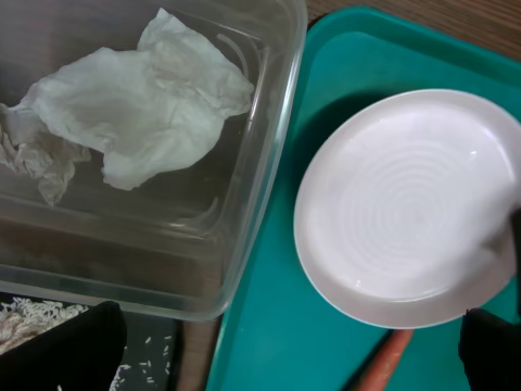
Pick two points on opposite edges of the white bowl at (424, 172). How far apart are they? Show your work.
True span ≈ 19.4 cm
Edges: (363, 321), (470, 94)
Span in pixels = √((470 − 363)² + (321 − 94)²) = 251 px
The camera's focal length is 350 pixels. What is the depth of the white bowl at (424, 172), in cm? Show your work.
Depth = focal length × true span ÷ span in pixels = 350 × 19.4 ÷ 251 = 27.1 cm
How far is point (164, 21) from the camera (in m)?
0.24
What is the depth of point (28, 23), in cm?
23.6
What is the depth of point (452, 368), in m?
0.36
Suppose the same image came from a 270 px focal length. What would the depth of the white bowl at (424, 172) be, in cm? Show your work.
Depth = focal length × true span ÷ span in pixels = 270 × 19.4 ÷ 251 = 20.9 cm
